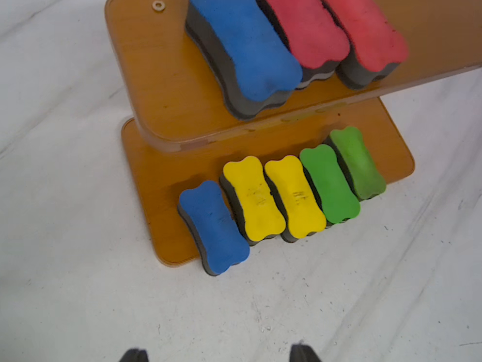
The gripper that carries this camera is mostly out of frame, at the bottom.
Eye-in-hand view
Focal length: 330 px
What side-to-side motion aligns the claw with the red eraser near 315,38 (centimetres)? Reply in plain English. Laterally, the red eraser near 315,38 lies away from the gripper tips by 5.7 cm right.
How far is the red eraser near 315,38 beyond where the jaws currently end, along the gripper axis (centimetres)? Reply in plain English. In the pointing direction, the distance still to close between the jaws and the red eraser near 315,38 is 12.6 cm.
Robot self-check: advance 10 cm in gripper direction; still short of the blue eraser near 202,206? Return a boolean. True
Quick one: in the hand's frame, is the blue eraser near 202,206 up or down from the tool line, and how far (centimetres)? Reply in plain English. The TCP, moving up or down in the gripper's frame to center on the blue eraser near 202,206, needs to go 5.6 cm down.
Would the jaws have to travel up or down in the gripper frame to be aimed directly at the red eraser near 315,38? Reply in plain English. In the gripper frame, the vertical direction toward the red eraser near 315,38 is up.
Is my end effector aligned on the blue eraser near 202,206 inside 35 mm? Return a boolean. False
